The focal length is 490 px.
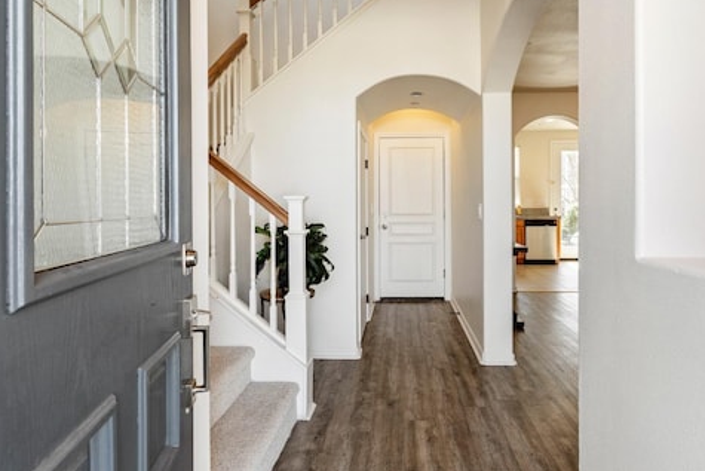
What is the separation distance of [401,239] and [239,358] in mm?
3735

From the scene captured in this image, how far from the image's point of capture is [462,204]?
16.6ft

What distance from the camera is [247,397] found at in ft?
8.60

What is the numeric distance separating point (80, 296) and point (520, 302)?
5930mm

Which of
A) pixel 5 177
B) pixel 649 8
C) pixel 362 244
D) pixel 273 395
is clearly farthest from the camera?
pixel 362 244

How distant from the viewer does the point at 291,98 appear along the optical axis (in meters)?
3.92

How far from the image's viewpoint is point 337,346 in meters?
3.99

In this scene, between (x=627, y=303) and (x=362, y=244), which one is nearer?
(x=627, y=303)

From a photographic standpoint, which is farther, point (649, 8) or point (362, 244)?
point (362, 244)

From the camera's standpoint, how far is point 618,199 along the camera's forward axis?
1.27m

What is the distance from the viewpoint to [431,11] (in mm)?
3733

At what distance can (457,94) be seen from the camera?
13.6ft

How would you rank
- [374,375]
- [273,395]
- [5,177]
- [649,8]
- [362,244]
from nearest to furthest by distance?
[5,177] < [649,8] < [273,395] < [374,375] < [362,244]

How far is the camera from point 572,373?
344 centimetres

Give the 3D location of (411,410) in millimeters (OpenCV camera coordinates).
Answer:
(351, 1012, 2903)

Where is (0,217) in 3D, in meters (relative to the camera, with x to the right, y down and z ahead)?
(-0.30, -0.02, 0.45)

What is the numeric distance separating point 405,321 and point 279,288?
202 cm

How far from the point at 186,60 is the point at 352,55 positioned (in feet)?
10.2

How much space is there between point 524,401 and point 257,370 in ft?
5.26

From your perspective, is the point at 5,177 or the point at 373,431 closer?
the point at 5,177

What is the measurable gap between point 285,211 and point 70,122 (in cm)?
219

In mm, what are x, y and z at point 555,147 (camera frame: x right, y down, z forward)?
(4098, -1765, 9601)

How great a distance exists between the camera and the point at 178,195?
903 mm
